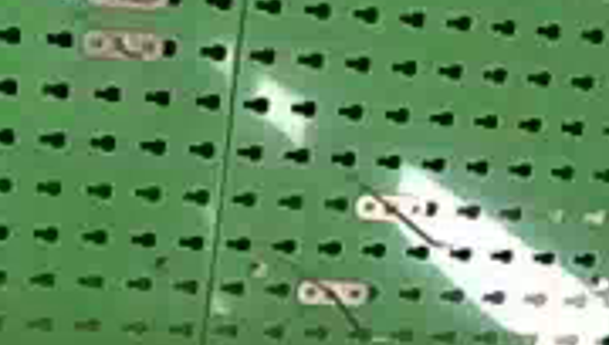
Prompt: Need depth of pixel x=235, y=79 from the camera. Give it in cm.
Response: 80.1

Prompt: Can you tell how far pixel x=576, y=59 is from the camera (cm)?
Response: 91.8

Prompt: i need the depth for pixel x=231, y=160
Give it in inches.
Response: 32.6

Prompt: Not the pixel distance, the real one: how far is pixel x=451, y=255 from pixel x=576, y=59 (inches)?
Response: 10.7

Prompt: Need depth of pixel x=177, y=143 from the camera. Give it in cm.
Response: 80.3

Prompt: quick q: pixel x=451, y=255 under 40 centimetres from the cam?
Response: no

